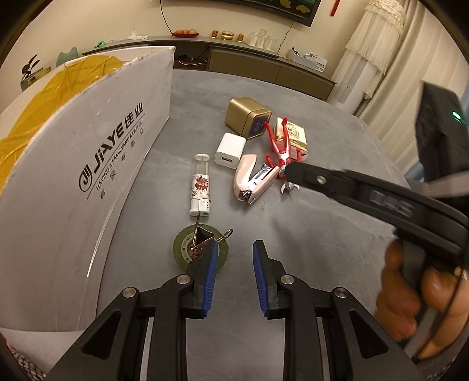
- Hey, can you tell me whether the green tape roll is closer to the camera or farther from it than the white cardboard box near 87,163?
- farther
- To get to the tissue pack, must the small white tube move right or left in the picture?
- right
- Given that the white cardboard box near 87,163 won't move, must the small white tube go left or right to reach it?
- left
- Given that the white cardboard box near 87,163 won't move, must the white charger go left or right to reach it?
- left
